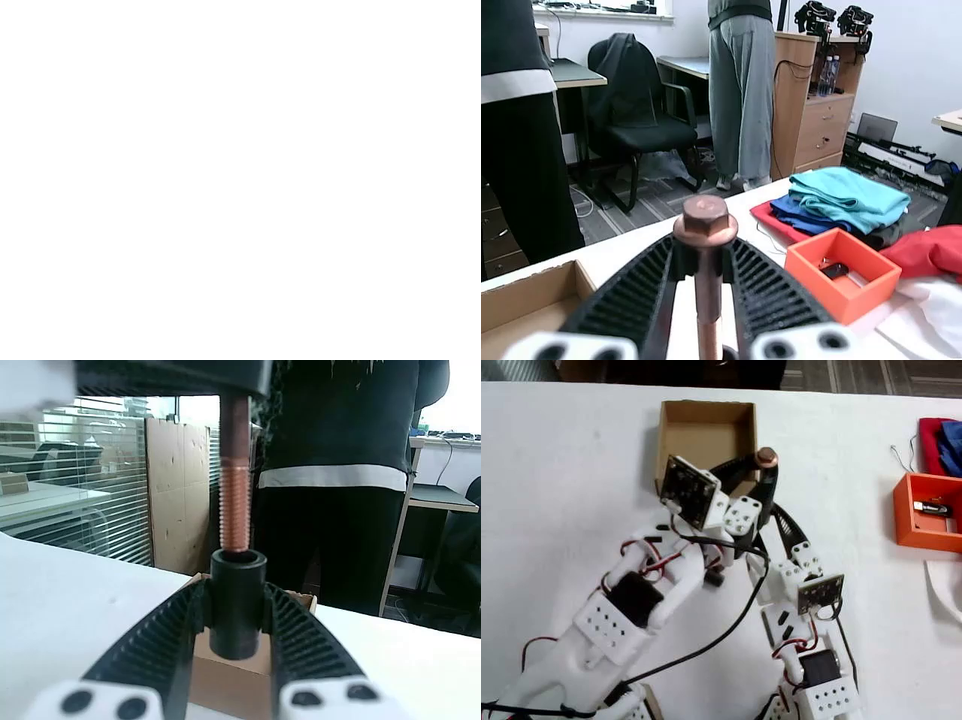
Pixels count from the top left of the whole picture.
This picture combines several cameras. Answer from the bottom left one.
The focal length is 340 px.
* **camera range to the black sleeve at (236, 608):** 133 millimeters
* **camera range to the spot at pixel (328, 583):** 1033 millimeters
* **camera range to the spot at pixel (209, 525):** 1678 millimeters
